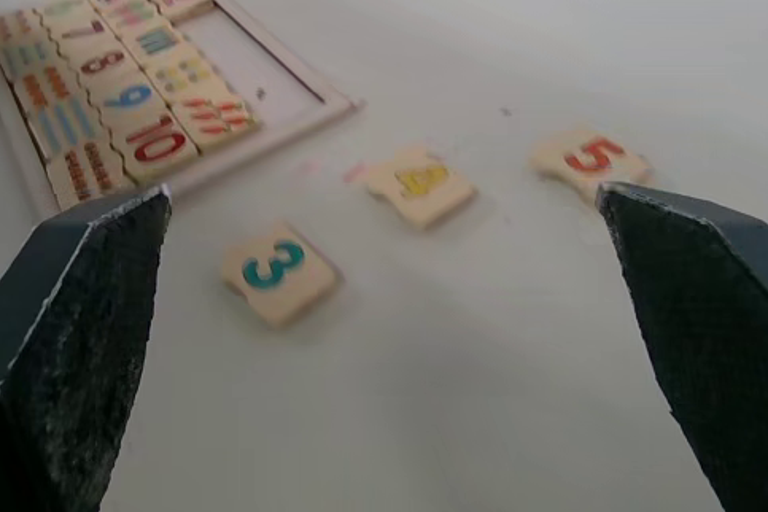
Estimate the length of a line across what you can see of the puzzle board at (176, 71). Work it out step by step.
Physical span ≈ 13.0 cm
Opposite edges: (8, 133), (273, 37)
Apparent span = √((273 - 8)² + (133 - 37)²) = 282 px
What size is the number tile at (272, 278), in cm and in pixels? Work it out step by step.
Physical span ≈ 2.8 cm
Opposite edges: (248, 303), (307, 244)
Apparent span = √((307 - 248)² + (303 - 244)²) = 83 px
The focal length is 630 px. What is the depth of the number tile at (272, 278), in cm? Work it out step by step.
Depth = focal length · physical span / apparent span = 630 · 2.8 / 83 = 21.3 cm
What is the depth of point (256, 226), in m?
0.224
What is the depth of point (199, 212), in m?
0.233
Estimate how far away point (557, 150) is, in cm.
23.0
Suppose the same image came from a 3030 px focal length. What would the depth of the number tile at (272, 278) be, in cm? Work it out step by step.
Depth = focal length · physical span / apparent span = 3030 · 2.8 / 83 = 102.2 cm
